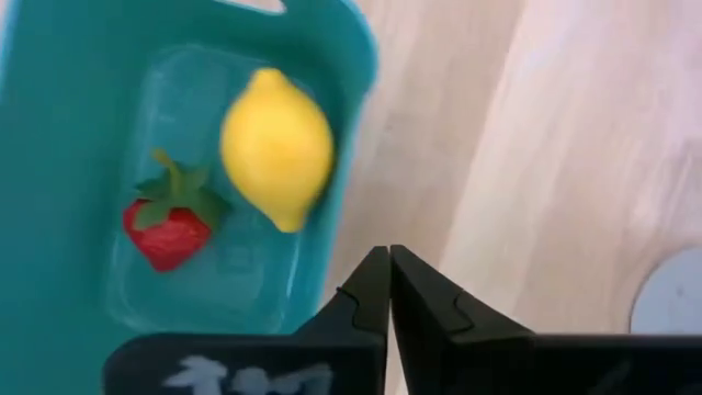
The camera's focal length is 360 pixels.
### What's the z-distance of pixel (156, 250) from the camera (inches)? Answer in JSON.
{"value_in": 5.6}

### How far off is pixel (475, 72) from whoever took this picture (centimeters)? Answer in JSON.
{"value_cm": 17.2}

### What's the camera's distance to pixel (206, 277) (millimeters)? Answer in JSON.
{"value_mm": 160}

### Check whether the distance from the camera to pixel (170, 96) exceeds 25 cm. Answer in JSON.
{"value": false}

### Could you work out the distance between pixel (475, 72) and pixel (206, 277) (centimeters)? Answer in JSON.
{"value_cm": 16.0}

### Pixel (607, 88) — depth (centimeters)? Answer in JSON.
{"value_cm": 18.1}

